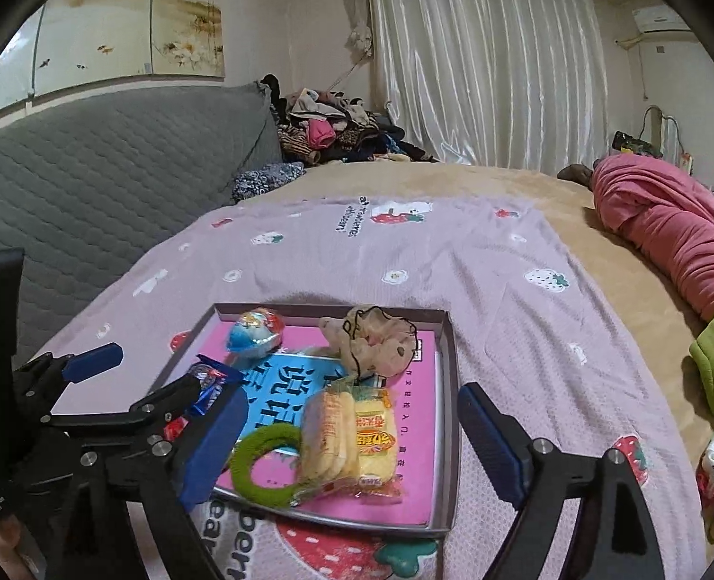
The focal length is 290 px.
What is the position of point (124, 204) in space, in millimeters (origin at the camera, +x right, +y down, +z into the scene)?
(-667, -260, 614)

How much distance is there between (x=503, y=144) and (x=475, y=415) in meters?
2.576

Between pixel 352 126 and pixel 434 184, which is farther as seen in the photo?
pixel 352 126

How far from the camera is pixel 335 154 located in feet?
5.210

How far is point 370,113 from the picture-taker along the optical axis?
6.491ft

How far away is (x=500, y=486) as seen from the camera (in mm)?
65

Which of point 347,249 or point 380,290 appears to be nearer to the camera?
point 380,290

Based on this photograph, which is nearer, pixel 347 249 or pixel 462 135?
pixel 347 249

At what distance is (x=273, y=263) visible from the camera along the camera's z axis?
48.8cm

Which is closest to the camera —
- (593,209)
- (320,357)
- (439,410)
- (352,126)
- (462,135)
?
(439,410)

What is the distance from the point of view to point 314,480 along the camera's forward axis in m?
0.157

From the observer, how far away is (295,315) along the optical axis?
0.352m

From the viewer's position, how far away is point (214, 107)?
0.990 m

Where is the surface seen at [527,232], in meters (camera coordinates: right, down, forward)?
(0.351, -0.123, 0.520)

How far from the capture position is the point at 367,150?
1.638m

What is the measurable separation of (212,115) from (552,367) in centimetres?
138.5

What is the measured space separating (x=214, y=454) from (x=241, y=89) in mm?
1785

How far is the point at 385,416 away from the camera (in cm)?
21.1

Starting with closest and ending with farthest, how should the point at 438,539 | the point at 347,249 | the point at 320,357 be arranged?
the point at 438,539, the point at 320,357, the point at 347,249

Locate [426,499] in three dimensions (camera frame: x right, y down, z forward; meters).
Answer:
(0.052, 0.152, 0.168)

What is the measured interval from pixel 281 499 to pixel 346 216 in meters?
0.592

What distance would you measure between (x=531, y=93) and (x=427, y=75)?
0.910 metres

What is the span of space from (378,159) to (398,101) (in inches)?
34.97
